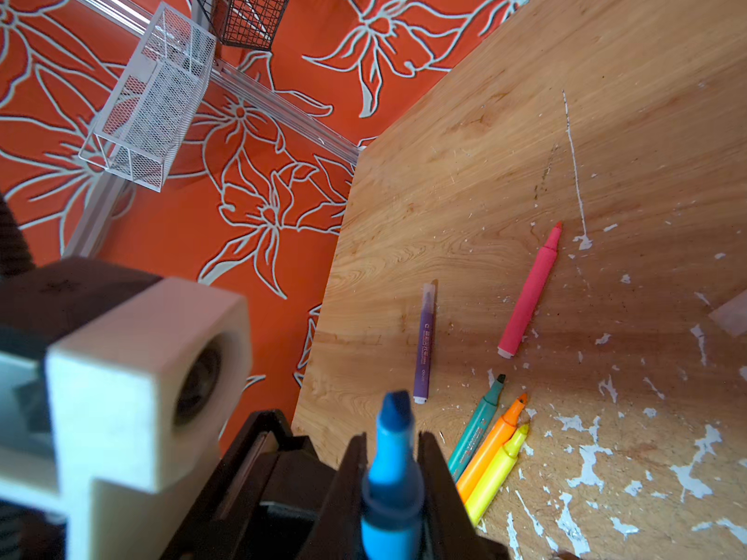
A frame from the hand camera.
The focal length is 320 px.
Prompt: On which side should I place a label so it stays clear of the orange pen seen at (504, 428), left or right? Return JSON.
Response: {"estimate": "left"}

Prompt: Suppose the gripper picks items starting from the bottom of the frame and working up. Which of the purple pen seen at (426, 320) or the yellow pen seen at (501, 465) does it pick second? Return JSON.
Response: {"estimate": "the purple pen"}

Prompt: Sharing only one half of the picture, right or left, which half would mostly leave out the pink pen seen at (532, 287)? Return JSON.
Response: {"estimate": "left"}

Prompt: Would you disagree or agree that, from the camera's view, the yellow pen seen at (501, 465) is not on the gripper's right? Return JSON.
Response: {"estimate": "disagree"}

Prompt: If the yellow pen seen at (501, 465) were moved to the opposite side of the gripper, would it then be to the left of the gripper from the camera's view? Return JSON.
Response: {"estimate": "yes"}

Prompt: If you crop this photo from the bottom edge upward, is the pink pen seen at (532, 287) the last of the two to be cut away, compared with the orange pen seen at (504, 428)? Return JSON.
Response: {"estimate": "yes"}

